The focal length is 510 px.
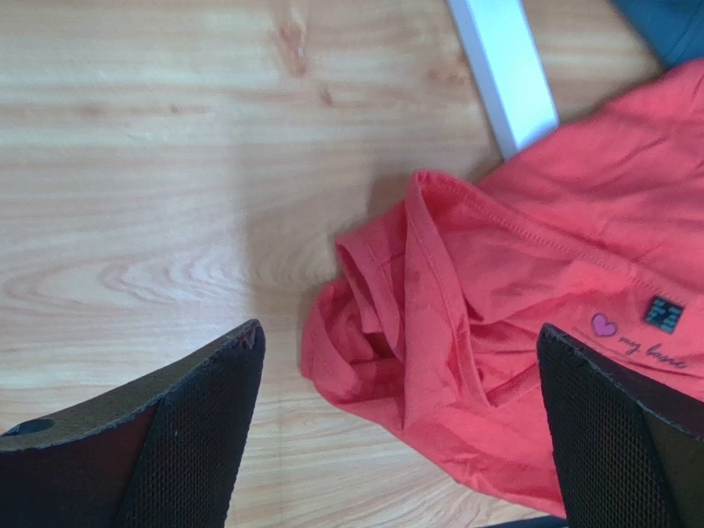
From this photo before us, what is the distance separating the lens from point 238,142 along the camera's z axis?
26.8 centimetres

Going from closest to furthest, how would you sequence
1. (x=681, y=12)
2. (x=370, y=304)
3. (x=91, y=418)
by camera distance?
1. (x=91, y=418)
2. (x=370, y=304)
3. (x=681, y=12)

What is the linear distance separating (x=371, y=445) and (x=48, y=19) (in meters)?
0.271

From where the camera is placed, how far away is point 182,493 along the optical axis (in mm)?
97

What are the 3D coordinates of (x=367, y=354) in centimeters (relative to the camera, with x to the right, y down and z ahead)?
(0.9, 4.9, 27.5)

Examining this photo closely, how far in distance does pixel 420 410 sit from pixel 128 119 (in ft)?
0.670

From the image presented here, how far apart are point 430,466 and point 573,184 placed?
18.1 centimetres

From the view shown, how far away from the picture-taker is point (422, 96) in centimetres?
27.7

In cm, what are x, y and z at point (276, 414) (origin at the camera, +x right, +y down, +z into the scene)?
(-4.1, 8.3, 28.4)

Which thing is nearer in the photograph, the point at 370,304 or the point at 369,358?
the point at 370,304

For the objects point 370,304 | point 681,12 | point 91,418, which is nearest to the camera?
point 91,418

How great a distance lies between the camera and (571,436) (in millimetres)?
112

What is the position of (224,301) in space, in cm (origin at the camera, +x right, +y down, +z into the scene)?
(-6.6, 2.0, 27.5)

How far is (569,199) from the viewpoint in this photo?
0.819 feet

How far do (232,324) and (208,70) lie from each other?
13.0cm

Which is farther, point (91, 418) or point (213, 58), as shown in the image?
point (213, 58)

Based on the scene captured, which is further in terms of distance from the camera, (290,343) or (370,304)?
(290,343)

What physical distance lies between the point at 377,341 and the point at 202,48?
6.87 inches

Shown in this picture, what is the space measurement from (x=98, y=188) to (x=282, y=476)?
18.0 cm

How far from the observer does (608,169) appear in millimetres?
261

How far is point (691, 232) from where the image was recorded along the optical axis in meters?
0.245

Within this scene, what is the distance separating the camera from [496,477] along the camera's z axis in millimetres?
284

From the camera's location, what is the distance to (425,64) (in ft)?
0.904
